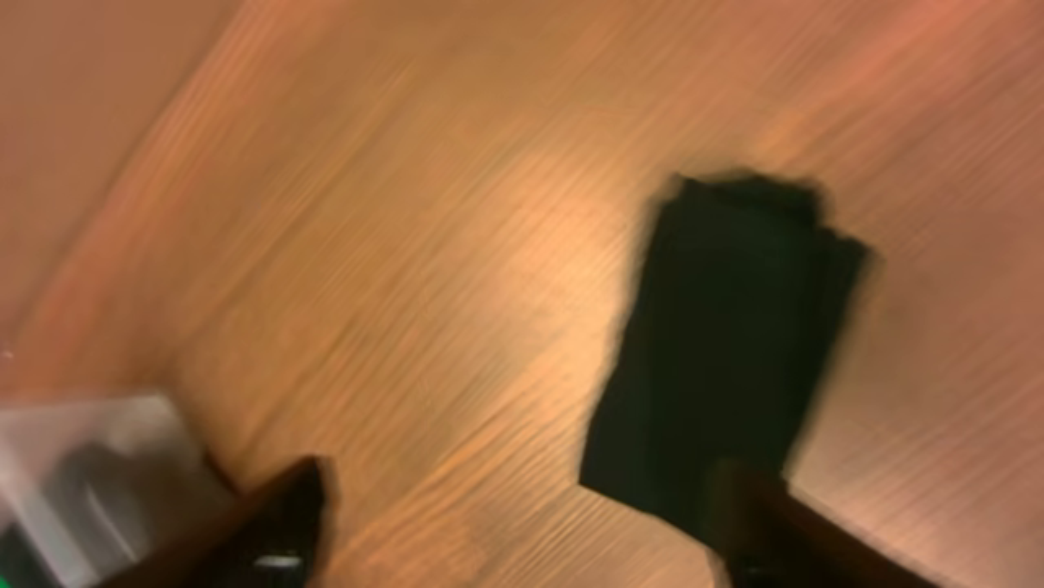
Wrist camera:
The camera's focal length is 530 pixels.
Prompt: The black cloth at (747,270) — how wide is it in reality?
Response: Somewhere near 11.1 centimetres.

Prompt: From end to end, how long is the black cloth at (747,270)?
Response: Roughly 21.5 centimetres.

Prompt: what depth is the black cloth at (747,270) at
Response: 30.9 centimetres from the camera.

